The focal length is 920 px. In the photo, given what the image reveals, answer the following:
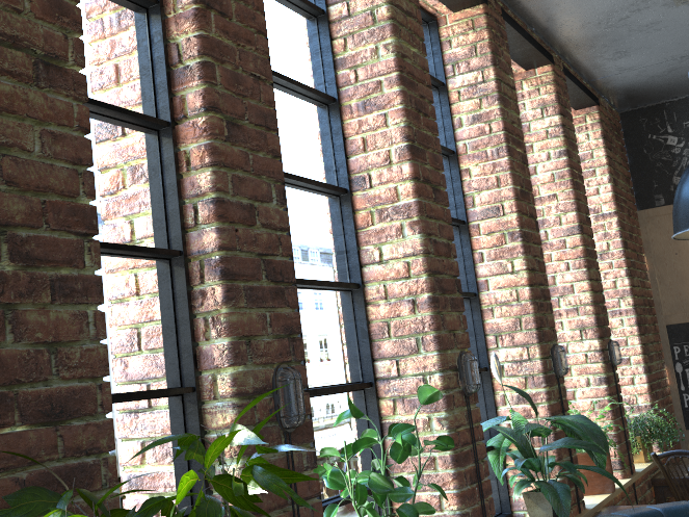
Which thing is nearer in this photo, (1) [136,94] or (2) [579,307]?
(1) [136,94]

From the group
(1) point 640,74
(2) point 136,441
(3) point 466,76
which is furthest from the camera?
(1) point 640,74

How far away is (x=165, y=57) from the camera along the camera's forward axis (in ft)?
7.06

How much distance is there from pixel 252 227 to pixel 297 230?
2.56 ft

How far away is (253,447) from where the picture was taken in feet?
6.65

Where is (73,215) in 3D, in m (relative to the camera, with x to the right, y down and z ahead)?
(-0.49, -0.08, 1.63)

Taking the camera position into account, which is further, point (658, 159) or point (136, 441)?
point (658, 159)

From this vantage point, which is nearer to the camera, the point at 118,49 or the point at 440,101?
the point at 118,49

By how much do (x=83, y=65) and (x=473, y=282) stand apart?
2.86 m

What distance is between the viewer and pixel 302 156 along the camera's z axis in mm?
3094

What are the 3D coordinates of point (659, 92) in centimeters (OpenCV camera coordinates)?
(231, -123, 687)

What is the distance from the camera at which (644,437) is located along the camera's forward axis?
5.85 meters

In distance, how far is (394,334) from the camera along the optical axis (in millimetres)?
3178

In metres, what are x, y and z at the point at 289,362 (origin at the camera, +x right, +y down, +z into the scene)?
(-0.13, 0.25, 2.25)

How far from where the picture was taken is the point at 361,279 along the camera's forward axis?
10.6ft

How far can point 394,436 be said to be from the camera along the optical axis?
8.96 feet

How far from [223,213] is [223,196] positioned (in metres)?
0.05

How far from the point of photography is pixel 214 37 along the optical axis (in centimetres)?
217

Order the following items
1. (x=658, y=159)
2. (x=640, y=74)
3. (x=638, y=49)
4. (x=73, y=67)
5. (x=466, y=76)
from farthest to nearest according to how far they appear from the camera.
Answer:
(x=658, y=159)
(x=640, y=74)
(x=638, y=49)
(x=466, y=76)
(x=73, y=67)

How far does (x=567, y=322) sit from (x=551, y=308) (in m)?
0.95

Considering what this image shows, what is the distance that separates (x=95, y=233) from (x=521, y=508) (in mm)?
3019

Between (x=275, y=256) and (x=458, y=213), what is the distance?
2.23 metres

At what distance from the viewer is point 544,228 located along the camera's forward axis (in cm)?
544
